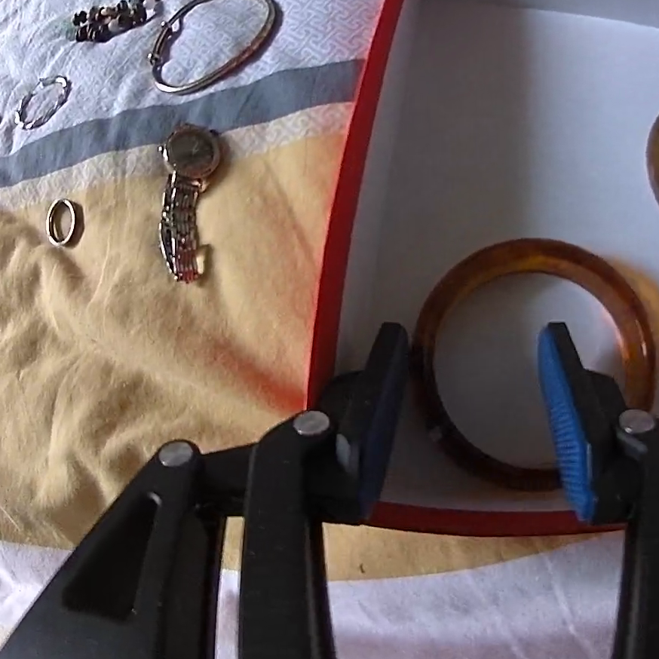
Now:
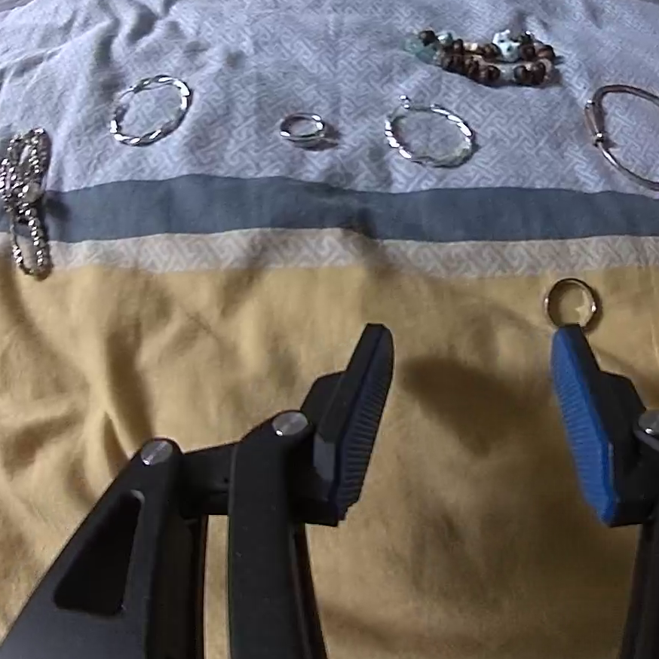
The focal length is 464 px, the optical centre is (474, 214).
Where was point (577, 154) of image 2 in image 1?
[129, 81]
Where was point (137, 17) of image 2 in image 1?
out of view
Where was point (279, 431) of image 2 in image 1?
on the gripper
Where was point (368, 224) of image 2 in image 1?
out of view
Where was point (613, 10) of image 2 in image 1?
out of view
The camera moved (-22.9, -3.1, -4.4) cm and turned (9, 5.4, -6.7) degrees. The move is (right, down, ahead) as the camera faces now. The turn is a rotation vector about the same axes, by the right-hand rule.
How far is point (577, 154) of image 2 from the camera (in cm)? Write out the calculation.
Match in image 1: (129, 81)
Lens distortion: too large to triangulate
Depth ~ 21.0 cm
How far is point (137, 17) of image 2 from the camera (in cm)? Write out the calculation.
Match in image 1: out of view, so can't triangulate
Depth ~ 19.6 cm
